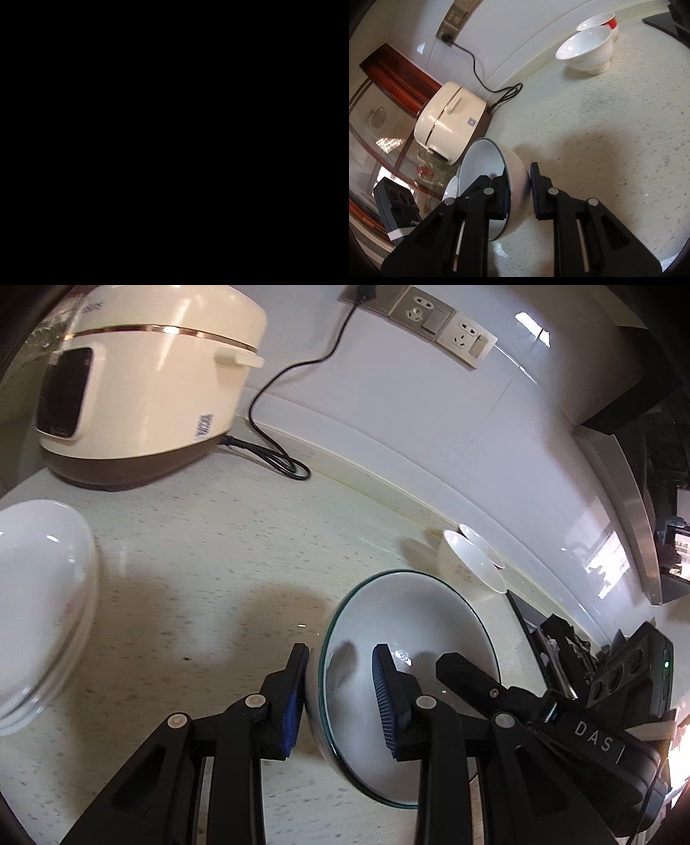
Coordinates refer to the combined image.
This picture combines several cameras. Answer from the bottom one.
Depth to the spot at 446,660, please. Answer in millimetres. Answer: Looks like 133 millimetres.
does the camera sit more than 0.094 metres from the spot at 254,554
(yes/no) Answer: yes
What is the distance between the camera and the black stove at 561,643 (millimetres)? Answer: I'd say 361 millimetres.
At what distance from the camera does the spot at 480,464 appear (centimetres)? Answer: Roughly 40.9 centimetres from the viewpoint.
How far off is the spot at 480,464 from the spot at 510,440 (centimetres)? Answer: Straight line: 8.5 centimetres.
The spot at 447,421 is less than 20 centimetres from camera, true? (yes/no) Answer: no
